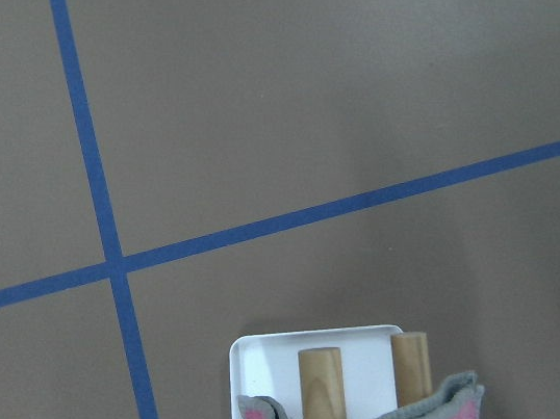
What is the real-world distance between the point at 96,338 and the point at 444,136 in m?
0.257

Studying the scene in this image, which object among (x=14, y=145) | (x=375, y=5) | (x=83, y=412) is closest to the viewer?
(x=83, y=412)

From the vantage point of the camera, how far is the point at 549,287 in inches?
12.18

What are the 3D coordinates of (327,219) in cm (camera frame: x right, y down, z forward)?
(3.1, 0.7, 31.1)

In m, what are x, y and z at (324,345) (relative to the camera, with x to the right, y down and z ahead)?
(0.027, 0.082, 0.290)

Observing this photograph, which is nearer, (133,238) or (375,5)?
(133,238)

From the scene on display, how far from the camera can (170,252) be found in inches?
11.86

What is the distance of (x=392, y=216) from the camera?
0.314 meters

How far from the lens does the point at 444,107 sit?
33.1 cm

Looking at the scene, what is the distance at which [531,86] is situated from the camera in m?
0.338

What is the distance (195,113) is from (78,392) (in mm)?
183

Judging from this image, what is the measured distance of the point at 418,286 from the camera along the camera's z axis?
0.305 m

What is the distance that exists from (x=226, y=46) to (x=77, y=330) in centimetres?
20.5

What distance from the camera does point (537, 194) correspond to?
32.2 cm

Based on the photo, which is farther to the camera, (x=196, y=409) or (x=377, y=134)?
(x=377, y=134)

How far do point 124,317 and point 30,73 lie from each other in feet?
0.559

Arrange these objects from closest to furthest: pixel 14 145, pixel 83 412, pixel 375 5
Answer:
pixel 83 412 → pixel 14 145 → pixel 375 5

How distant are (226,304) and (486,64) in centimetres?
24.5

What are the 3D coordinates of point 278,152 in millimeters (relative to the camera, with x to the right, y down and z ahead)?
(-1, -38, 318)

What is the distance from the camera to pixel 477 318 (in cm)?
30.3

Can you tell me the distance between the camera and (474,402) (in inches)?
7.73

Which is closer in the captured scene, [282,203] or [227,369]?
[227,369]

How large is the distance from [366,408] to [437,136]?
0.181 meters
